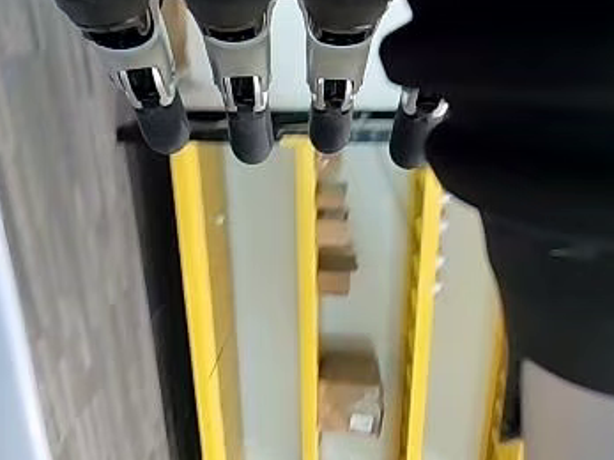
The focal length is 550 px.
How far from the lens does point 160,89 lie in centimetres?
15.4

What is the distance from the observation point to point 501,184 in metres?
0.063

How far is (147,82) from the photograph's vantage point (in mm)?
150

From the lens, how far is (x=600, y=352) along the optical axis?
64 millimetres

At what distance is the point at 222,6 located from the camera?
0.407ft

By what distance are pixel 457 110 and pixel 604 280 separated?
0.025 metres

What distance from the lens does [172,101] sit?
163 mm

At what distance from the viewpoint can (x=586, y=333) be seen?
2.51 inches

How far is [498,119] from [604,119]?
0.011 meters

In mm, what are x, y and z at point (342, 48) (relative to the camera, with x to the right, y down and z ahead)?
(9, -47, 151)

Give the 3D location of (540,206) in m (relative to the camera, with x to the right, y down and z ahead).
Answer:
(0.024, -0.002, 0.060)

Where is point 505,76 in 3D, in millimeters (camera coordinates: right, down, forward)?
(20, -15, 58)

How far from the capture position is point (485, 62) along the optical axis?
0.059 metres

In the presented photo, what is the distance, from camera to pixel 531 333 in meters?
0.070

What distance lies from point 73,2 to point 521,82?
0.083 m
